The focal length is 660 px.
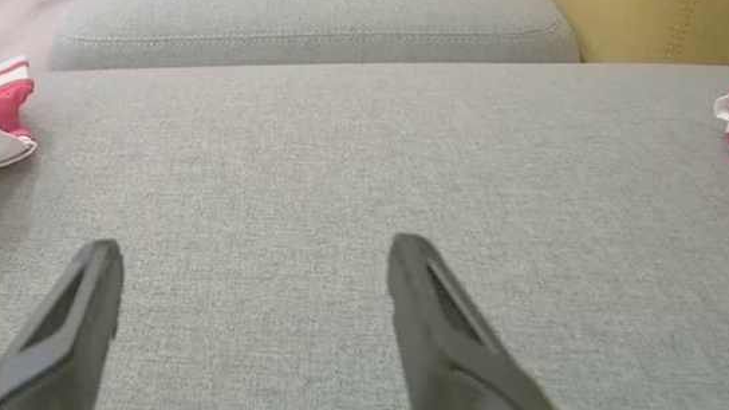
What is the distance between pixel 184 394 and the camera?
0.667 ft

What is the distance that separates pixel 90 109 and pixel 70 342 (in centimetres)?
32.5

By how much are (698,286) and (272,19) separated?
0.500 metres

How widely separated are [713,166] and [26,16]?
1972 millimetres

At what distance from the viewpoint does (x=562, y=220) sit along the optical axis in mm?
293

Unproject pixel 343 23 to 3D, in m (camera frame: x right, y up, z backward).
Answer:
(-0.022, 0.180, -0.662)

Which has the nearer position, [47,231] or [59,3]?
[47,231]

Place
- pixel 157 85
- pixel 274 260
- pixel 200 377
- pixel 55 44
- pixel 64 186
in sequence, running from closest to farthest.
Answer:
pixel 200 377 → pixel 274 260 → pixel 64 186 → pixel 157 85 → pixel 55 44

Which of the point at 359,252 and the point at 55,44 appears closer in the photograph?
the point at 359,252

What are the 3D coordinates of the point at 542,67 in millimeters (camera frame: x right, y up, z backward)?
(116, 91, -466)

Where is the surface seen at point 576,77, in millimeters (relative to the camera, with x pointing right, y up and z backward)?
(133, 82, -451)

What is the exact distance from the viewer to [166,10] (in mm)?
670

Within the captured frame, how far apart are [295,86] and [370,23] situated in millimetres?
272

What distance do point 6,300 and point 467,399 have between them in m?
0.208

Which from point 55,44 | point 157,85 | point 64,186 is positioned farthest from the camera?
point 55,44

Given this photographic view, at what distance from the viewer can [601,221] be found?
29.6 cm

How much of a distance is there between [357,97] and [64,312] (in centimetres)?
32.4

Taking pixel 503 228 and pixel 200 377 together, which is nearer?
pixel 200 377

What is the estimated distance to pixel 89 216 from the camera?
10.76 inches

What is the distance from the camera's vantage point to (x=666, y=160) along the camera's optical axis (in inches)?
13.68

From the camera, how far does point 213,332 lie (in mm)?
224

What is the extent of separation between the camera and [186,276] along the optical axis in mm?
245

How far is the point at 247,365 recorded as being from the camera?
0.215 meters
